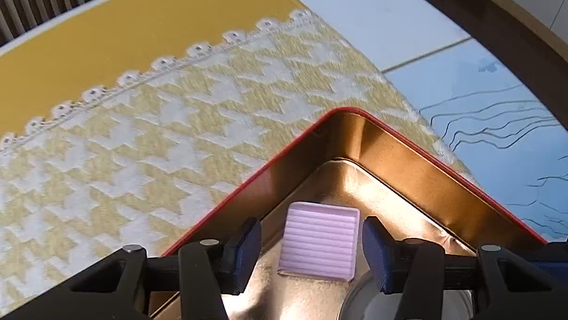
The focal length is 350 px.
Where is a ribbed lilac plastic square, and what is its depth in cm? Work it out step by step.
Location: (319, 240)
Opposite edges: (315, 279), (325, 204)
Size in the image = sqrt((325 - 315)^2 + (279 - 204)^2) = 76 px
Real size: about 4.3 cm
Depth = focal length * real size / size in the image = 350 * 4.3 / 76 = 19.8 cm
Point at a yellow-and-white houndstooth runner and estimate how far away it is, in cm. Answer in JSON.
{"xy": [151, 138], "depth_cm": 24.6}
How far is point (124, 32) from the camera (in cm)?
32.1
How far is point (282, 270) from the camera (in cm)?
18.5
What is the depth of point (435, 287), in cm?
7.5
